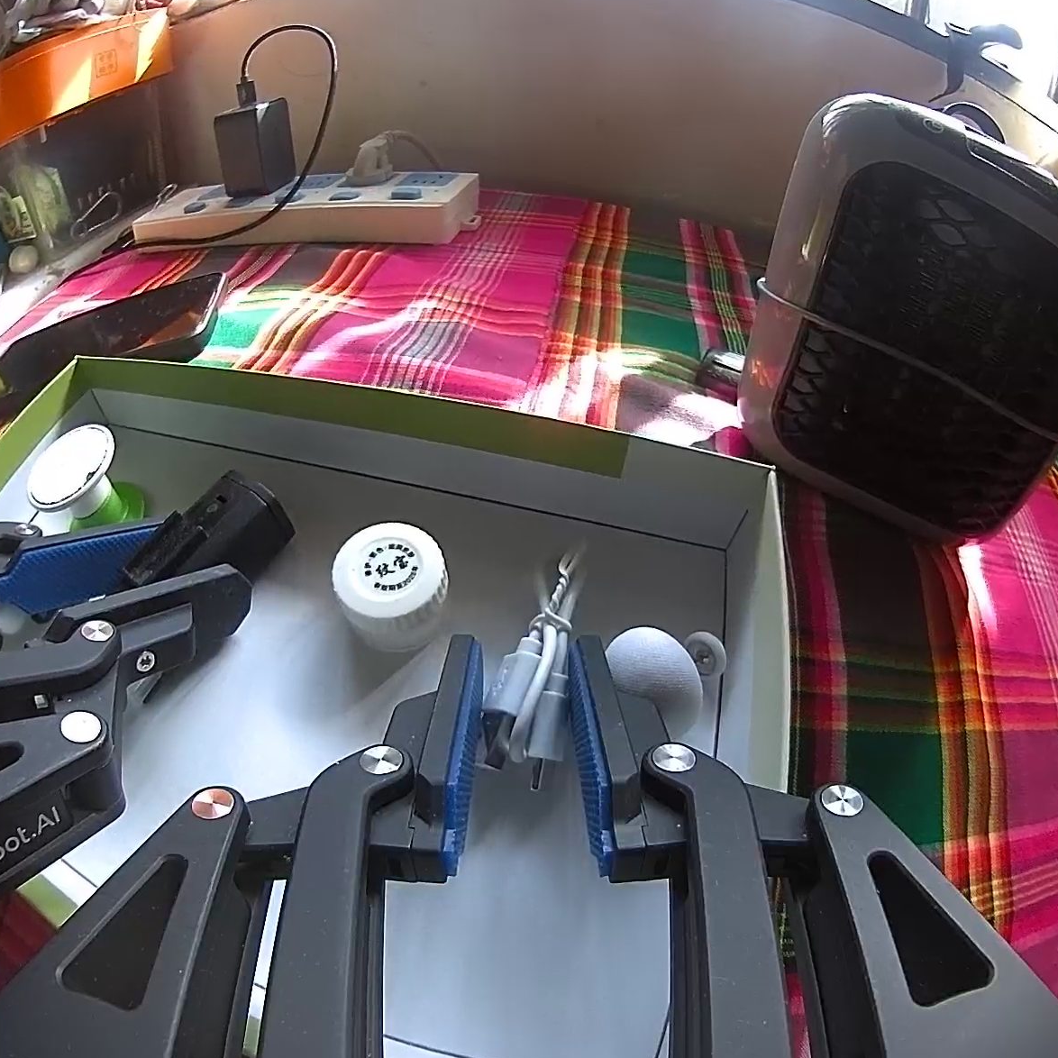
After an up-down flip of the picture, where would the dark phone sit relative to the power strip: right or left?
Left.
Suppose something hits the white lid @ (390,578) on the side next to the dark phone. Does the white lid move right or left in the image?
Right.
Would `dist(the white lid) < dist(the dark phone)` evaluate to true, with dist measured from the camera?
Yes.
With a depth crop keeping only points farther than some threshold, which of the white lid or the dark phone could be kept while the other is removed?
The dark phone.
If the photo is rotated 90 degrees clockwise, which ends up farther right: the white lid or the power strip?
The power strip.
